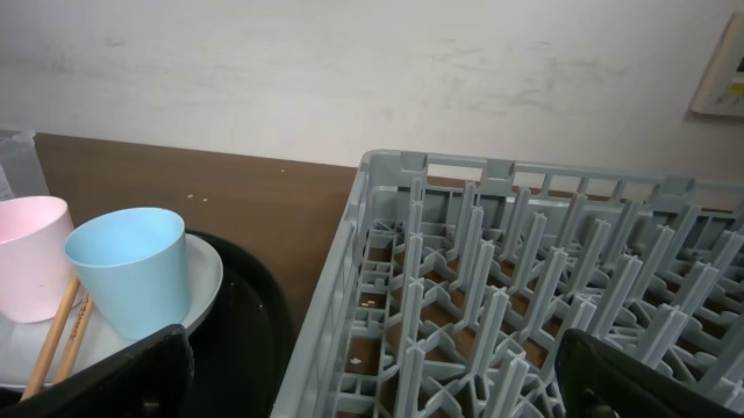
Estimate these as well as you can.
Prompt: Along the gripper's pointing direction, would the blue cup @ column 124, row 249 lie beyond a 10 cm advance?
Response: Yes

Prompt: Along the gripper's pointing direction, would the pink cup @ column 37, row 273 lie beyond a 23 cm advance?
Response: No

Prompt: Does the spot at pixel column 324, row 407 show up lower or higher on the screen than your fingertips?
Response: Lower

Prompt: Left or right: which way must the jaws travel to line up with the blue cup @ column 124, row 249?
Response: left

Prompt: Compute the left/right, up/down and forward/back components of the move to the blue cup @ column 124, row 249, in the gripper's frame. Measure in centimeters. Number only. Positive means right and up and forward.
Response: -20.0, -8.6, 19.1

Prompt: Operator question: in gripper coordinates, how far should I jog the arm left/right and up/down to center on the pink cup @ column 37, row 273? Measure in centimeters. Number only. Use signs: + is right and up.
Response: -25.1, -9.1

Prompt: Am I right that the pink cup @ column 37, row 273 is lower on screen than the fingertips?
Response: No

